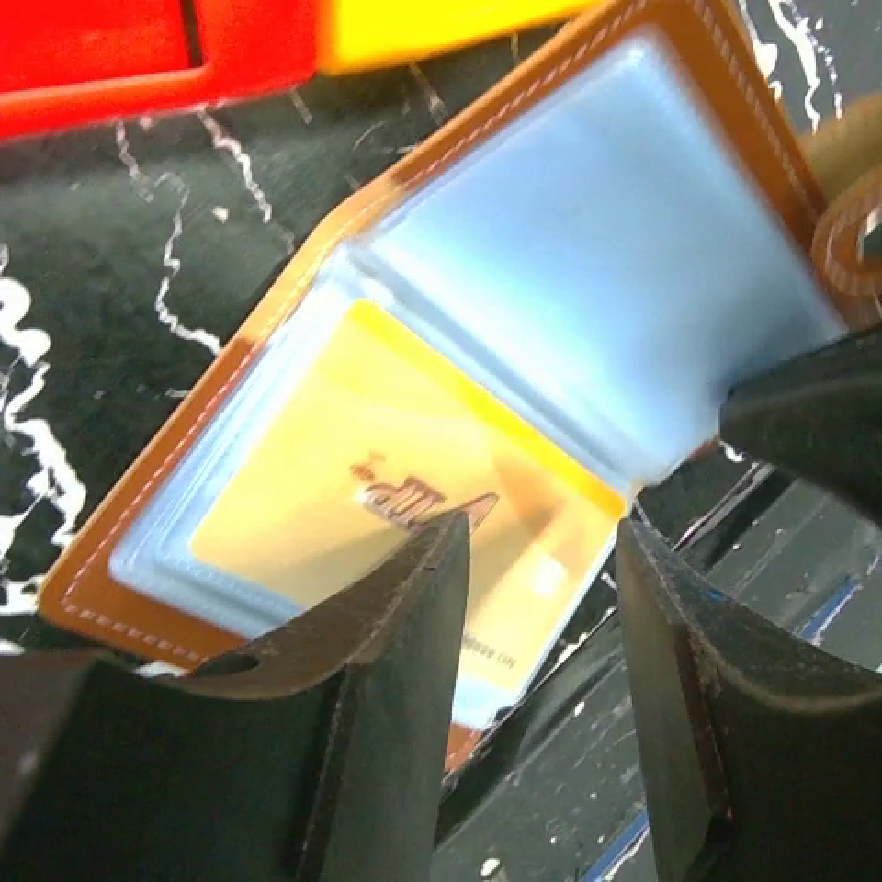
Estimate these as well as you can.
Hey, is the yellow card at (x=384, y=441) off to the right of your fingertips? Reply YES or NO.
NO
To bring the yellow card at (x=384, y=441) to the card holder at (x=519, y=322), should the robot move it toward the left or the right side of the image?
right
After the gripper moves 6 centimetres in its pointing direction, are the fingertips short of the point level with the card holder at (x=519, y=322)? Reply YES or NO.
NO
